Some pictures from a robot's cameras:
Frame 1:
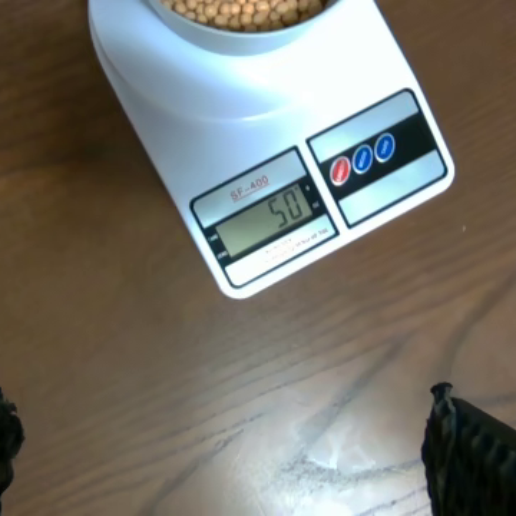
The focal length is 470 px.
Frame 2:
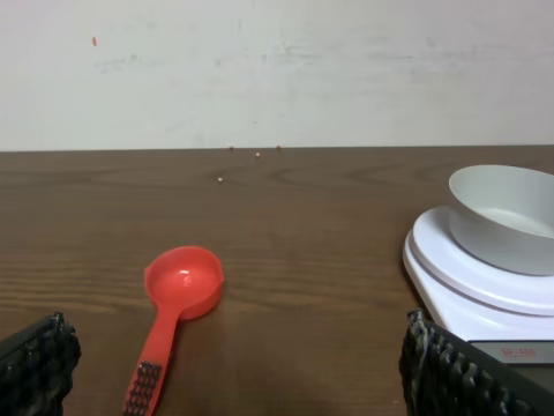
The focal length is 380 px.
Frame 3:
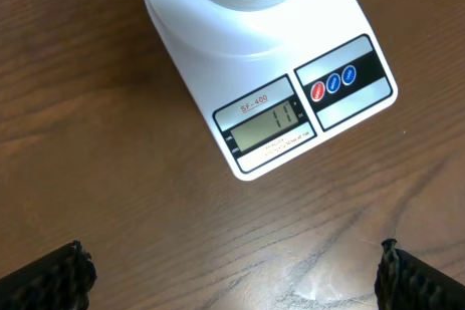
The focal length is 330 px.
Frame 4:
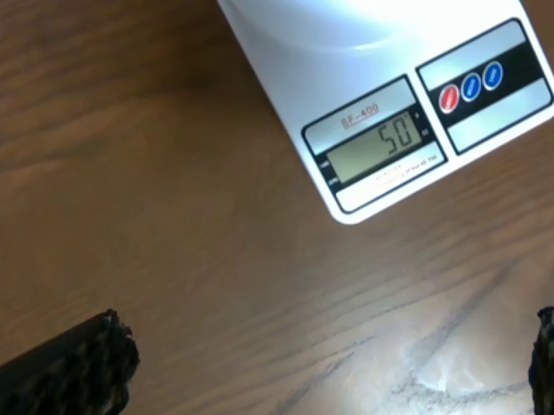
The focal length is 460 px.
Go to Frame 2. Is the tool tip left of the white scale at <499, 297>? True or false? true
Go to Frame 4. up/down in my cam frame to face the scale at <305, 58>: up
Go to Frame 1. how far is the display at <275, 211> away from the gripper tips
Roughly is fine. 174mm
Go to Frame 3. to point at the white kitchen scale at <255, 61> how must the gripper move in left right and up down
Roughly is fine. 14mm right; 24mm up
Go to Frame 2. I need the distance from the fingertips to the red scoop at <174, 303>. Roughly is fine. 224mm
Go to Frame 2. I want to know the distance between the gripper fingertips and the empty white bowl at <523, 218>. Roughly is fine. 372mm
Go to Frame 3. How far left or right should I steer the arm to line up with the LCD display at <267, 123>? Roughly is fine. 23mm right
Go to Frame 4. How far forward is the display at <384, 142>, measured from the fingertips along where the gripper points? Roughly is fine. 170mm
